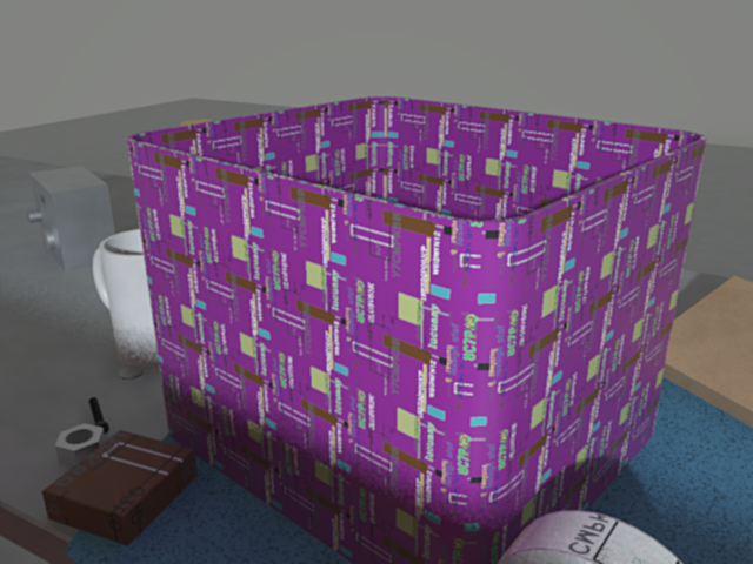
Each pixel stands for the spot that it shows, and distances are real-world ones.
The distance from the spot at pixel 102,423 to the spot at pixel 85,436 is 1.5 cm.
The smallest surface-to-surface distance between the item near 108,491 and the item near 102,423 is 3.1 cm.
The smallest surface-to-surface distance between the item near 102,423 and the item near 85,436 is 0.5 cm.
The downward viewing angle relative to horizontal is 23°.
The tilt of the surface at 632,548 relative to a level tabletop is 11°.
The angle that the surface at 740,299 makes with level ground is 22°.
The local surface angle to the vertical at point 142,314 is 0°.
